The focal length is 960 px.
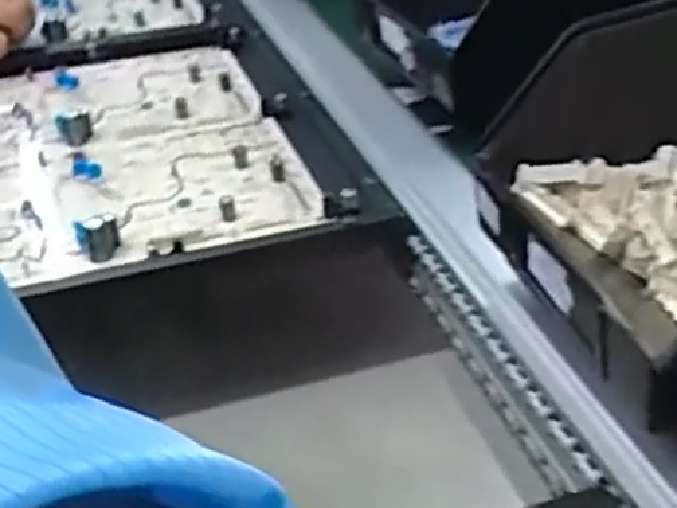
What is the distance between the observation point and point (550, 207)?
399 mm

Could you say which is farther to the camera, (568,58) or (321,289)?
(321,289)

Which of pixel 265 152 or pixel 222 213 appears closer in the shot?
pixel 222 213

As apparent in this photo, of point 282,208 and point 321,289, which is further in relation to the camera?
point 321,289

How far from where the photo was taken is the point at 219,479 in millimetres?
239

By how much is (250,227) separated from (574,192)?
0.587ft

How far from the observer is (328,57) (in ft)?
2.343

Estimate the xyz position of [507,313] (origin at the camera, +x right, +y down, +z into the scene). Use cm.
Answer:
(7.6, 2.7, 42.7)

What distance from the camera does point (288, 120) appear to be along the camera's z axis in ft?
2.051

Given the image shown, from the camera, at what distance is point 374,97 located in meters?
0.642

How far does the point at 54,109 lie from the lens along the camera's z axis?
2.202ft

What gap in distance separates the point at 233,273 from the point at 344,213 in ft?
0.526

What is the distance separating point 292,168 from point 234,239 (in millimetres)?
81

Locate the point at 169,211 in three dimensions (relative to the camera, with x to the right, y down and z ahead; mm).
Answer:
(-94, -24, 535)

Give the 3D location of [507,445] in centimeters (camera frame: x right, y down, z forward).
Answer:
(9.2, 10.4, 51.9)

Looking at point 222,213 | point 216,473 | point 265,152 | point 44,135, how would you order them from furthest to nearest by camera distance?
point 44,135
point 265,152
point 222,213
point 216,473

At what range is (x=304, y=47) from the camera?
0.740 m

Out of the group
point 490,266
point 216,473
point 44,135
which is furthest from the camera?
point 44,135

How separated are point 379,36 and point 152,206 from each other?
0.613ft

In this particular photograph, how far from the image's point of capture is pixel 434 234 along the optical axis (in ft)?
1.613

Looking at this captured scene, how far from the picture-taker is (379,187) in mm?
535

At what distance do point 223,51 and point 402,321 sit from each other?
265 millimetres

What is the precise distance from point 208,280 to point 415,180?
0.199 meters
